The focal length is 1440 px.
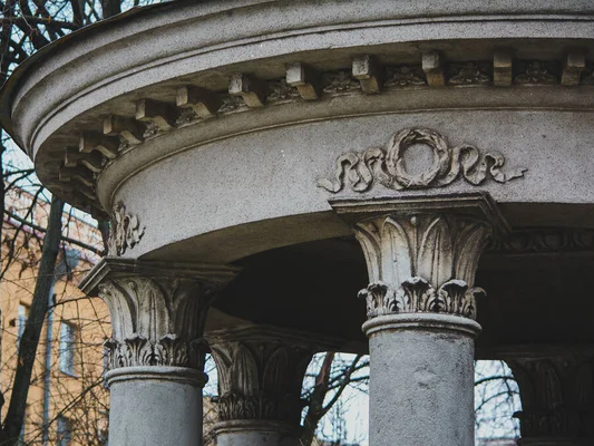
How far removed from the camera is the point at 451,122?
38.8 ft

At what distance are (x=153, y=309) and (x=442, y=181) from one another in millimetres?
3392

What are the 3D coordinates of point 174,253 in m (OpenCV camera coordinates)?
(-1.14, 0.29, 13.39)

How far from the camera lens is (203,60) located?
12001 millimetres

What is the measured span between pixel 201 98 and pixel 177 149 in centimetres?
86

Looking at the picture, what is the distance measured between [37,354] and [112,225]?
35.0 feet

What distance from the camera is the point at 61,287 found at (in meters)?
38.5

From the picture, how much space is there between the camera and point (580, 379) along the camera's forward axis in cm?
1903

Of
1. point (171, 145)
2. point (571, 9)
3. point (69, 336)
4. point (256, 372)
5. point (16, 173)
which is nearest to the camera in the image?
point (571, 9)

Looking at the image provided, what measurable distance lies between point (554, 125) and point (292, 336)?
6820mm

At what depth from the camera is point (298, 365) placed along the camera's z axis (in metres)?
17.9

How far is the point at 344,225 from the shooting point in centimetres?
1239

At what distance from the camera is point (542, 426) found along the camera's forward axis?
19030 millimetres

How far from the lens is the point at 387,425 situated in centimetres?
1130

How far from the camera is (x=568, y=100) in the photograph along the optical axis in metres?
11.7

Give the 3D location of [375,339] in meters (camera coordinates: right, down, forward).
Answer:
(0.63, 0.94, 11.63)

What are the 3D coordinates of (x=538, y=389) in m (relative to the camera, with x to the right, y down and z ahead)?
(3.21, 2.21, 19.11)

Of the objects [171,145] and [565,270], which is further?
[565,270]

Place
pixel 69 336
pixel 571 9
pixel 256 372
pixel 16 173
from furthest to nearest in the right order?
pixel 69 336, pixel 16 173, pixel 256 372, pixel 571 9

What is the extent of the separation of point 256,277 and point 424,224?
6278 mm

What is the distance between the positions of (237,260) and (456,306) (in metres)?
3.74

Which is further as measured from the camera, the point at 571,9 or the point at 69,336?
the point at 69,336

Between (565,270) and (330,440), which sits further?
(330,440)
